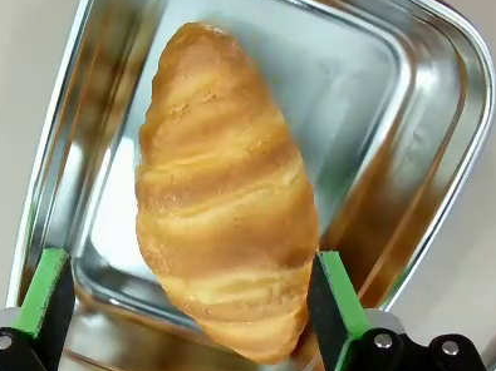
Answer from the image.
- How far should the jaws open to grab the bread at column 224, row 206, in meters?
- Somewhere near 0.06 meters.
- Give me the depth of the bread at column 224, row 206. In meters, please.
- Roughly 0.15 meters.
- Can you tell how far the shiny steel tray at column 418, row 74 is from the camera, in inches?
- Close to 6 inches.
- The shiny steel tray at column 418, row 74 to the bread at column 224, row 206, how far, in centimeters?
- Roughly 9 centimeters.
